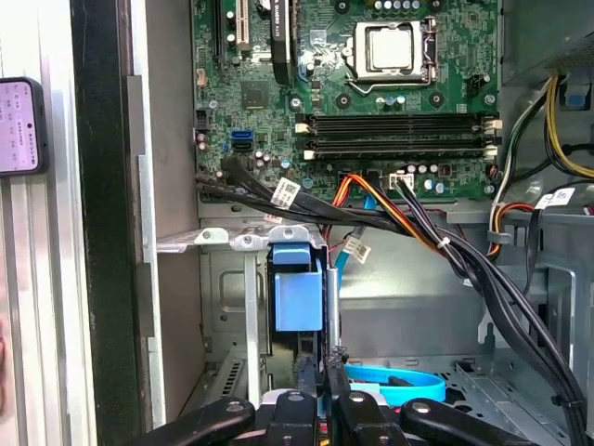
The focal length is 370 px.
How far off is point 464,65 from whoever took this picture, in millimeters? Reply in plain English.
From the lens, point 464,65 is about 293 mm away.
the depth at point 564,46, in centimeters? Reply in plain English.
The range from the camera to point 564,46 is 23.3 cm.
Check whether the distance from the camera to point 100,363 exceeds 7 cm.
yes
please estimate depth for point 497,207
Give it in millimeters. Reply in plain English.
In camera coordinates, point 497,207 has a depth of 285 mm.
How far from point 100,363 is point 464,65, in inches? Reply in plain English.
Point 464,65 and point 100,363 sit about 12.6 in from each other.
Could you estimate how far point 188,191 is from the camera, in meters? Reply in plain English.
From the lens, point 188,191 is about 0.281 m away.
